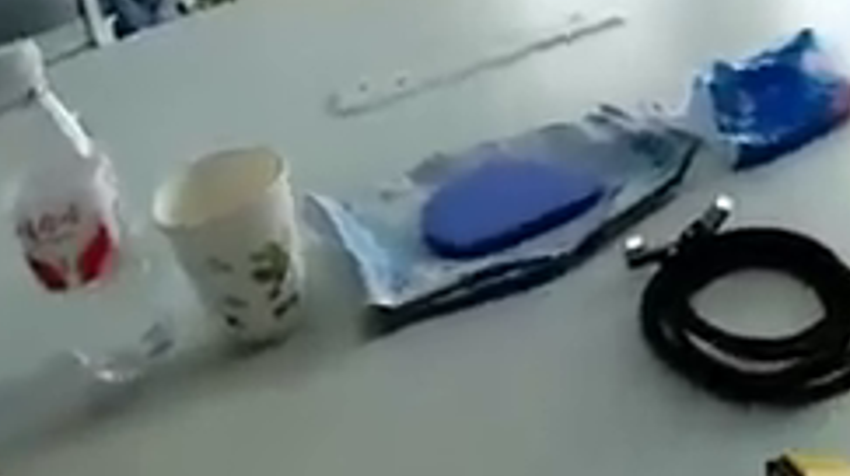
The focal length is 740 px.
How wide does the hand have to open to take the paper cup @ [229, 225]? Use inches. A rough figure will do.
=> It's about 2 in across.
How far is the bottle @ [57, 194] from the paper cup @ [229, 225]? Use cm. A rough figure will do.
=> Estimated: 8 cm.
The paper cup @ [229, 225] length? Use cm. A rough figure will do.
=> around 10 cm
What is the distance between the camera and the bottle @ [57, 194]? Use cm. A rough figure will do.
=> Approximately 32 cm.
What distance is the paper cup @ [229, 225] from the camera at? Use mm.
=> Around 331 mm.
